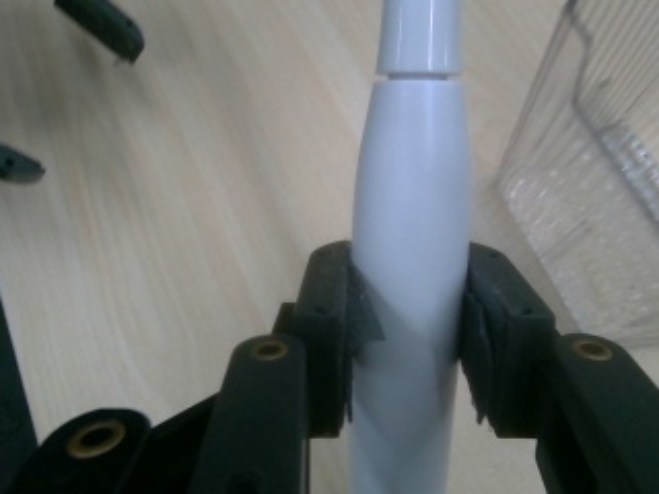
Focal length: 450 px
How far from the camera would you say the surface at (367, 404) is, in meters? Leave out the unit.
0.093

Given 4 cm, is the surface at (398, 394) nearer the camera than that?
No

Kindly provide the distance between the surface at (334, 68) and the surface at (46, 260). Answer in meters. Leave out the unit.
0.178

